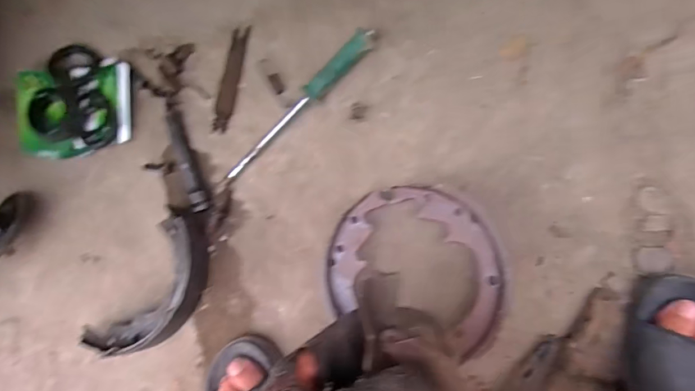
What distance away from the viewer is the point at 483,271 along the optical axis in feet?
1.525

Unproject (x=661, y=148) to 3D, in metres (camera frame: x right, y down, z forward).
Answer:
(0.341, -0.051, 0.462)

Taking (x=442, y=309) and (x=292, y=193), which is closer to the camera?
(x=442, y=309)

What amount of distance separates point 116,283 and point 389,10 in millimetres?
488

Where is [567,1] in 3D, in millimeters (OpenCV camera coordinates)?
(250, -219, 492)

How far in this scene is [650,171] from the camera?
46.1 centimetres

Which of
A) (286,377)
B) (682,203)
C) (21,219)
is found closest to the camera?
(286,377)

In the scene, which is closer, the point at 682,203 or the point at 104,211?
the point at 682,203

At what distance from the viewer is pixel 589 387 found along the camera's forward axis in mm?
448

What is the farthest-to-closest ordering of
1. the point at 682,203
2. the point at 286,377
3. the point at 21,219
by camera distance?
1. the point at 21,219
2. the point at 682,203
3. the point at 286,377

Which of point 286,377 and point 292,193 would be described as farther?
point 292,193

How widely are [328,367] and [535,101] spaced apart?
0.393 m

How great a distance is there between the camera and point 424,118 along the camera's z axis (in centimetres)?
51.5

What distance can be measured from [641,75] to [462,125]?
197 mm

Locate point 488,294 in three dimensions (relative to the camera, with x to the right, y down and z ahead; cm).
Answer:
(15.0, 10.6, 45.5)

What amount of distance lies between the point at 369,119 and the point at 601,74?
263 mm

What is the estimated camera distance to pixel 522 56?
1.642 feet

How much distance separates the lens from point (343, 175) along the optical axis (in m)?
0.527

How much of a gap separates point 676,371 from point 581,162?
224 mm

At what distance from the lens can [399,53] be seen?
1.721 ft

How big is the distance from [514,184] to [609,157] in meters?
0.106

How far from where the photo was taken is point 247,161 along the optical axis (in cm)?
55.0

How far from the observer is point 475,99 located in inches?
20.00
